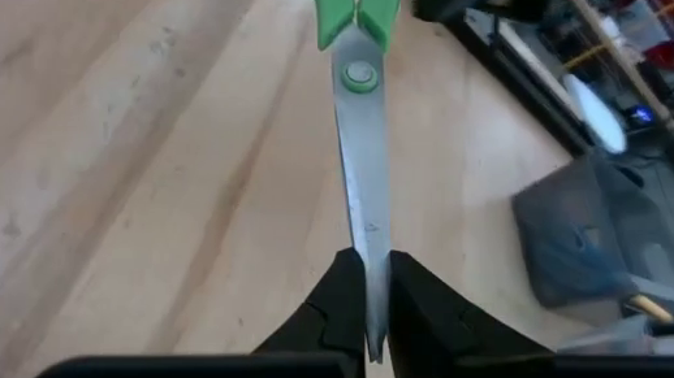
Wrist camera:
[request] Tell me the distance from the viewpoint to point [3, 353].
[reply] About 14 cm
[request] Tell me the distance from the viewpoint to point [612, 34].
[reply] About 190 cm
[request] Tell me the distance from the viewpoint to point [141, 0].
[reply] About 23 cm
[request] Tell me the distance from the viewpoint to point [470, 38].
[reply] About 50 cm
[request] Tell me the distance from the viewpoint to point [289, 292].
[reply] About 22 cm
